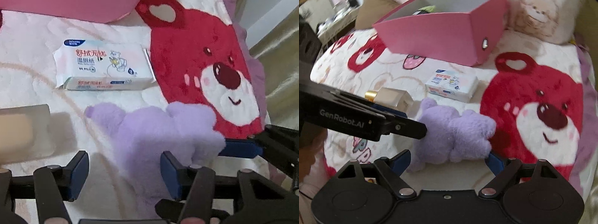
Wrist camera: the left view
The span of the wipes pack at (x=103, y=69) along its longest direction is 88 mm.
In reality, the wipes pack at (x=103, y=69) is 45 mm wide.
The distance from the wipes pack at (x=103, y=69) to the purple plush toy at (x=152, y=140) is 73 mm.
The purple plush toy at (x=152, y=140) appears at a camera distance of 171 mm.
